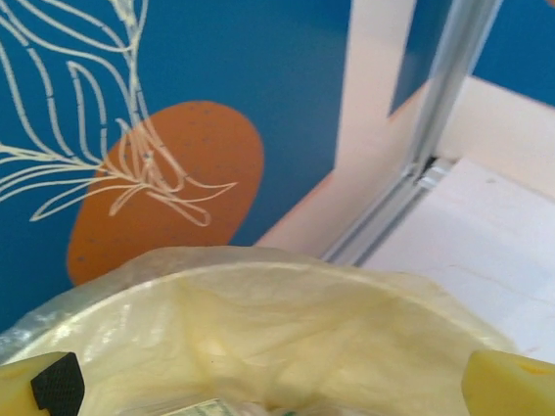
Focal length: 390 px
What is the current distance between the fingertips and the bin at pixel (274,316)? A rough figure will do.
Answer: I estimate 11 centimeters.
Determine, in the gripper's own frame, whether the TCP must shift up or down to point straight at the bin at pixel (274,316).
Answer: It's down.
